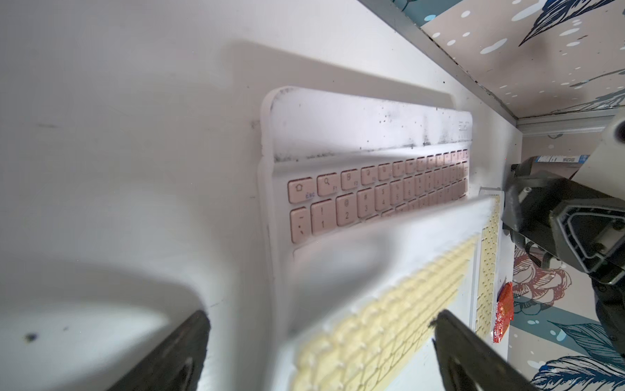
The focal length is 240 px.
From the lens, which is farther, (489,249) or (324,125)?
(489,249)

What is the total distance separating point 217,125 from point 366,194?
0.084 m

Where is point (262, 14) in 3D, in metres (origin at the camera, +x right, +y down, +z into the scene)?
(-0.021, -0.074, 0.102)

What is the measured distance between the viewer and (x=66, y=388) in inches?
2.95

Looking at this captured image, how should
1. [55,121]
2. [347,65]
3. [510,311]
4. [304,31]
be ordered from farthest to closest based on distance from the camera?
1. [510,311]
2. [347,65]
3. [304,31]
4. [55,121]

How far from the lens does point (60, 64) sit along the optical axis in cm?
6.7

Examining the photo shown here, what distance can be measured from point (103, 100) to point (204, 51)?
0.037 meters

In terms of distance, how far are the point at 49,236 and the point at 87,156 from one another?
0.074 ft

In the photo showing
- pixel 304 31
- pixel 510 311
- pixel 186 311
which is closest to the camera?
pixel 186 311

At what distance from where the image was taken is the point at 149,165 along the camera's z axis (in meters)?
0.082

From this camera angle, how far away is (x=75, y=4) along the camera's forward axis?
6.7cm

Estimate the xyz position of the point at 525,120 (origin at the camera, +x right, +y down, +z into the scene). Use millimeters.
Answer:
(548, -179, 581)

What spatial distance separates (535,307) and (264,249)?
815 mm

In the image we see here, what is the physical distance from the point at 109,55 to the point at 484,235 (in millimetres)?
451

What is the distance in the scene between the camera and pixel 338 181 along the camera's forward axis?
0.392ft

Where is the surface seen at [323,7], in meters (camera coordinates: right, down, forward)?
(0.006, -0.094, 0.123)

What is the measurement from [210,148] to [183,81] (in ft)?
0.077

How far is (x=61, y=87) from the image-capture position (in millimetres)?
67

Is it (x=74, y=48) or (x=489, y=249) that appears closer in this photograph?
(x=74, y=48)

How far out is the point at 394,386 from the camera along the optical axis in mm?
207

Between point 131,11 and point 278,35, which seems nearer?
point 131,11

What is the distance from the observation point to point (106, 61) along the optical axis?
7.2 centimetres

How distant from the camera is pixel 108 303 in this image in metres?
0.079
